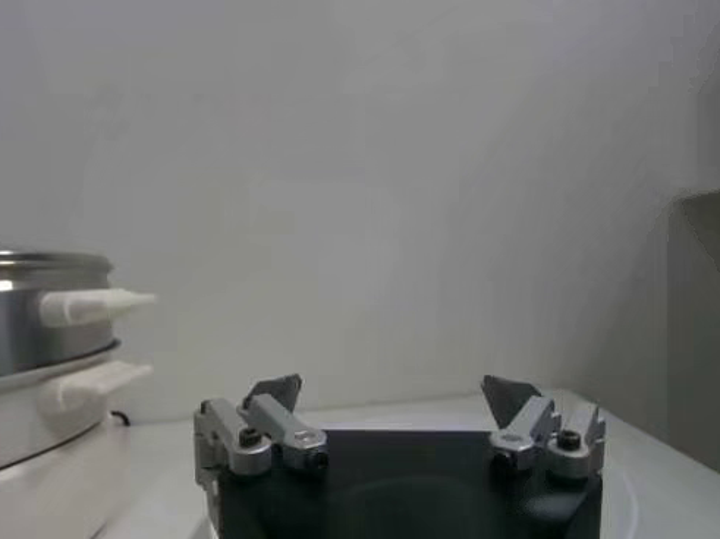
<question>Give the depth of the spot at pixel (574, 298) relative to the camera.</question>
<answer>711 millimeters</answer>
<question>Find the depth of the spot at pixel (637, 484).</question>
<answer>401 millimeters</answer>
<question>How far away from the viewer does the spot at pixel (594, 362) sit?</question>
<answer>714 millimeters</answer>
